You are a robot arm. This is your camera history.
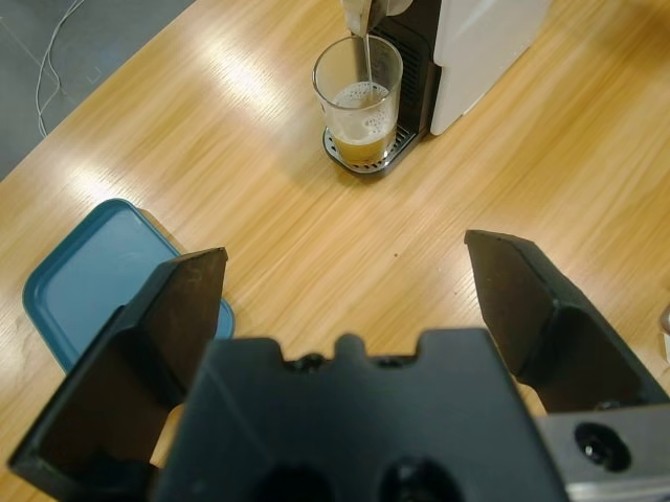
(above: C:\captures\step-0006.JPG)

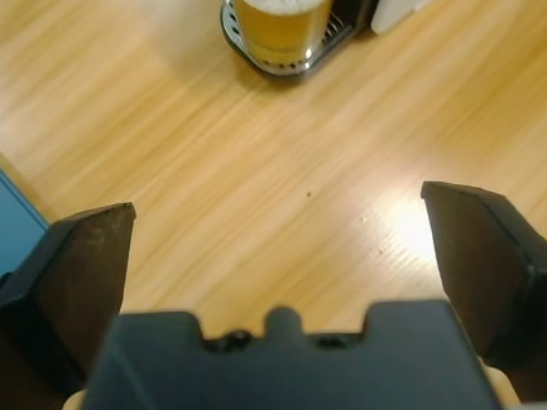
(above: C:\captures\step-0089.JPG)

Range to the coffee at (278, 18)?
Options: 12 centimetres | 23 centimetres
23 centimetres
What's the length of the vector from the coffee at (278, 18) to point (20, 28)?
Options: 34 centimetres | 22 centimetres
22 centimetres
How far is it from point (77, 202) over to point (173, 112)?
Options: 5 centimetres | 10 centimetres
10 centimetres
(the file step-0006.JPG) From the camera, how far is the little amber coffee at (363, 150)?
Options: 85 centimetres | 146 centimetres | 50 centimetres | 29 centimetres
29 centimetres
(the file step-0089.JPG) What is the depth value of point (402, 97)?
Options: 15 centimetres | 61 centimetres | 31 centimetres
31 centimetres
